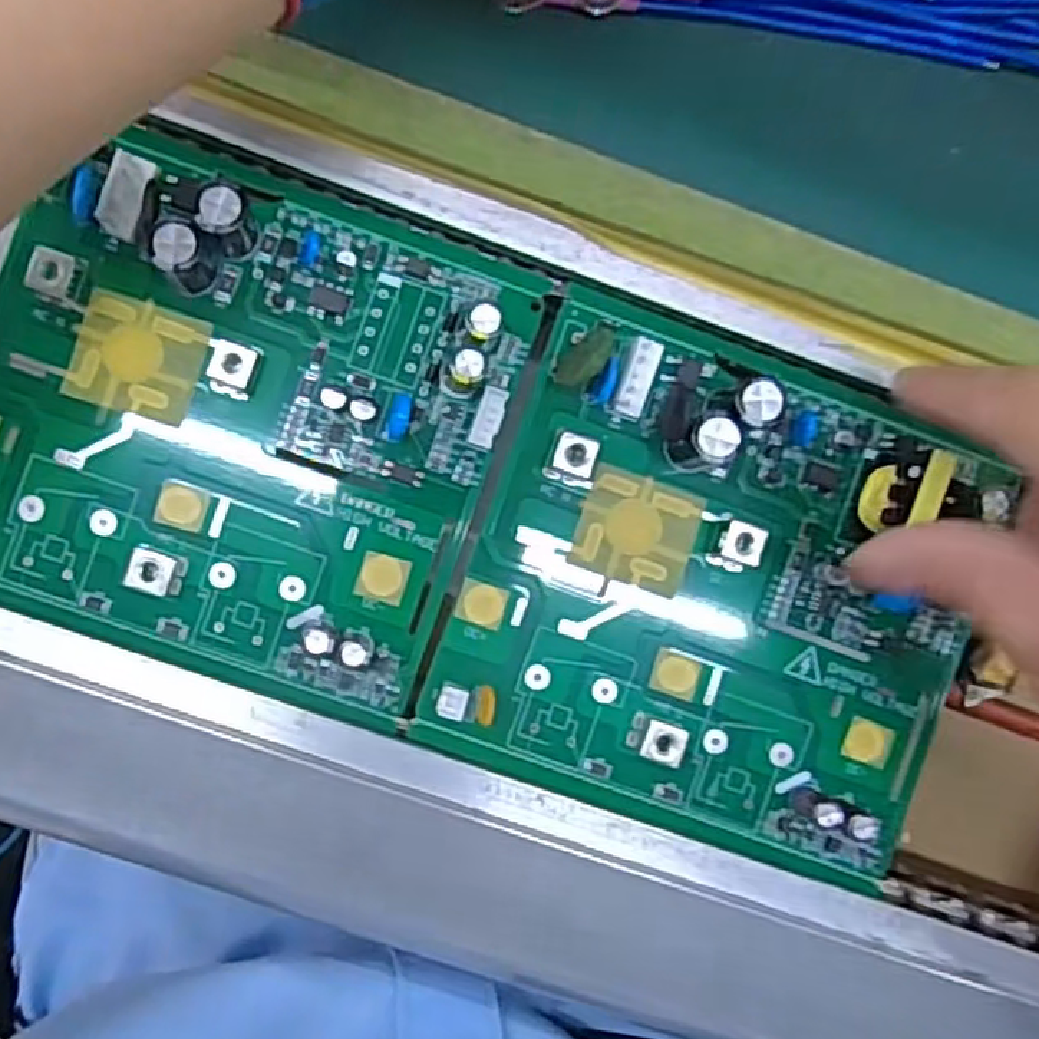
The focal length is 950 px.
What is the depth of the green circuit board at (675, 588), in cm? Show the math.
Edge pixels: (485, 507), (957, 673)
Physical size ~ 12.7 cm
Size in pixels = sqrt((957 - 485)**2 + (673 - 507)**2) = 500 px
Depth = focal length * physical size / size in pixels = 950 * 12.7 / 500 = 24.1 cm
